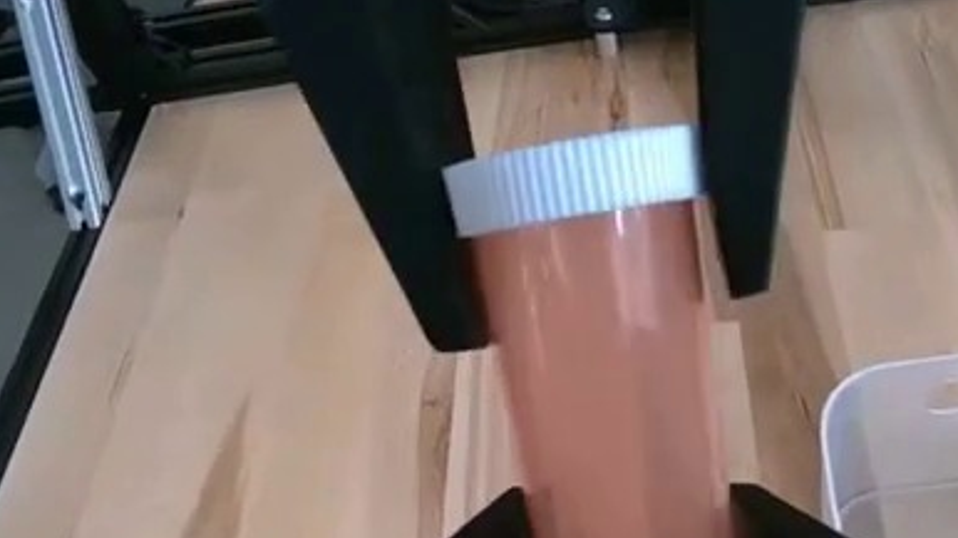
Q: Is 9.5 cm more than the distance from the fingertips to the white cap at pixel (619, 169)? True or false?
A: True.
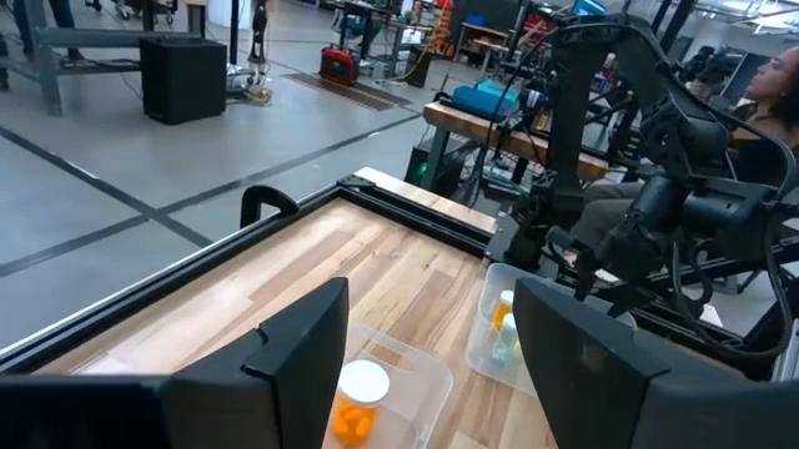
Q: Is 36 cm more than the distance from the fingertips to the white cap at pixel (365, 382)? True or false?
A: True.
